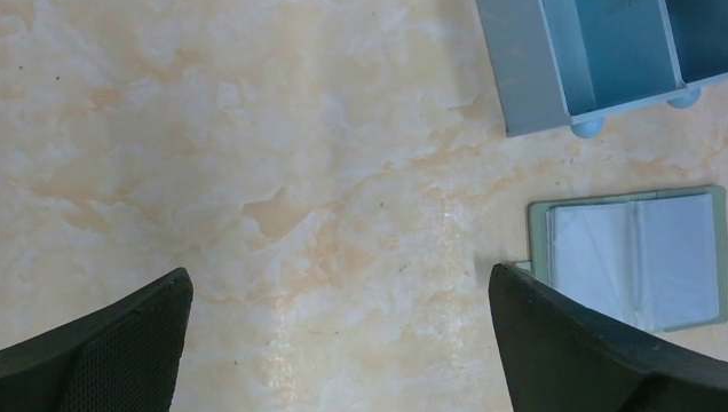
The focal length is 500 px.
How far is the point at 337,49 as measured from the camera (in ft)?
1.050

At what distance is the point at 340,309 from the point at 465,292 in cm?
8.7

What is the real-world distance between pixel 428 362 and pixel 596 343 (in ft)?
0.858

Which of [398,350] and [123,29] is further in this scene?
[398,350]

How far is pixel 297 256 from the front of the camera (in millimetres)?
317

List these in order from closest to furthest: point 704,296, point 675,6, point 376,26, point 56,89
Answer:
point 56,89 → point 376,26 → point 675,6 → point 704,296

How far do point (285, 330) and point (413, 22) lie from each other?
219 millimetres

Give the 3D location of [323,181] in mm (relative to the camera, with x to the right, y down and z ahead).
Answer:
(-27, -16, 319)

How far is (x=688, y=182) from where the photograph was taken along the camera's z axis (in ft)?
1.247

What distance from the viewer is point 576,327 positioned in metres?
0.098

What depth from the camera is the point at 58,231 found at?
0.936 ft

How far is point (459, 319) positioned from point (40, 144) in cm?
28.7

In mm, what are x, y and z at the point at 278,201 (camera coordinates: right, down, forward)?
(-55, -2, 313)

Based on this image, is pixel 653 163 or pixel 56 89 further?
pixel 653 163

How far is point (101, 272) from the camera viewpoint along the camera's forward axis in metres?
0.291

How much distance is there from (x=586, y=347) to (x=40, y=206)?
0.302 m

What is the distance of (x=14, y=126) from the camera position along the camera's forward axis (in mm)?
279

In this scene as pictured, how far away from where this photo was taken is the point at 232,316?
0.309 m

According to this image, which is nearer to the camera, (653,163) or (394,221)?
(394,221)

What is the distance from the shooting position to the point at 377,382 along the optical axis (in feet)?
1.083

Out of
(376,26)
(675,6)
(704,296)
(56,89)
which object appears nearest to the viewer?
(56,89)

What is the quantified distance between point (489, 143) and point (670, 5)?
162mm

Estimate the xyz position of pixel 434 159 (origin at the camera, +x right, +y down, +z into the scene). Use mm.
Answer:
(47, -31, 335)
